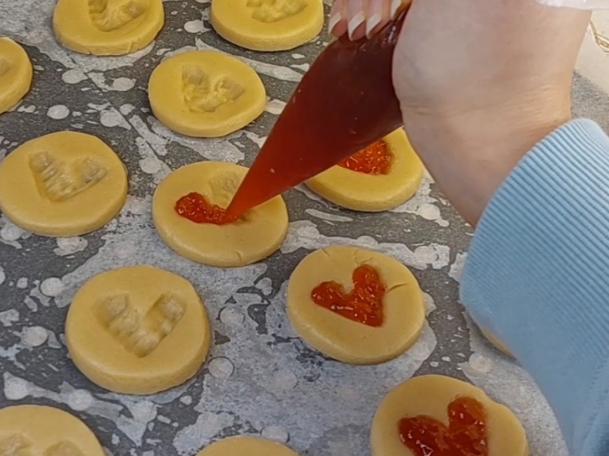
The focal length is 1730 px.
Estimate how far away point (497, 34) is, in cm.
54.9
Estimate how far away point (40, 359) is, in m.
0.60
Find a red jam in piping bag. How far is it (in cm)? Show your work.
Location: (327, 116)
Opposite edges: (234, 217), (405, 9)
Apparent size = sqrt((405 - 234)^2 + (217 - 9)^2) = 269 px
Real size ≈ 9.5 cm
Depth = focal length * real size / apparent size = 1730 * 9.5 / 269 = 61.1 cm
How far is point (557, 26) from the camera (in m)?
0.55
